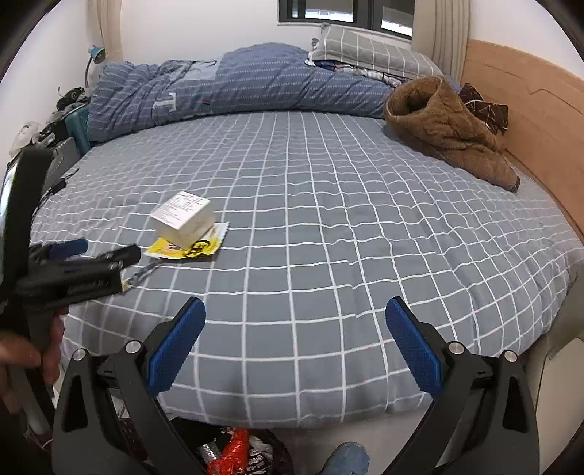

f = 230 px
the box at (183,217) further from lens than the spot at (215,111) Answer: No.
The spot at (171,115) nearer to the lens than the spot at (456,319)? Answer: No.
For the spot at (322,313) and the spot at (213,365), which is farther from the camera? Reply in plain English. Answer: Probably the spot at (322,313).
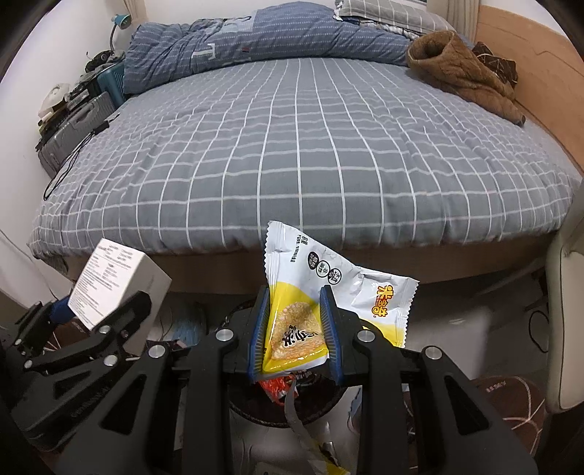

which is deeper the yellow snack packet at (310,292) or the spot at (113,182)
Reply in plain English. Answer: The spot at (113,182).
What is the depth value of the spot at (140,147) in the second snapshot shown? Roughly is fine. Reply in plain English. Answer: I'd estimate 37 centimetres.
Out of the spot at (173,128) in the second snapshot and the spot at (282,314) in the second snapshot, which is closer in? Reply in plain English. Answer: The spot at (282,314) in the second snapshot is closer.
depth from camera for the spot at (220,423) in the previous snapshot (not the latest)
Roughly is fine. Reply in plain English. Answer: Somewhere near 17 centimetres.
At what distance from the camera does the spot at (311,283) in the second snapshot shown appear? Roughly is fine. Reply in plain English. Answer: Estimated at 12 centimetres.
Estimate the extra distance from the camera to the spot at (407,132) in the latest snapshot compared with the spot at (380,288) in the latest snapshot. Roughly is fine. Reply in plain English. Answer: It's 20 centimetres deeper.
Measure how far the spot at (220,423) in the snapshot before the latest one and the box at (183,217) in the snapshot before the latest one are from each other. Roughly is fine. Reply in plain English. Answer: Just about 26 centimetres.
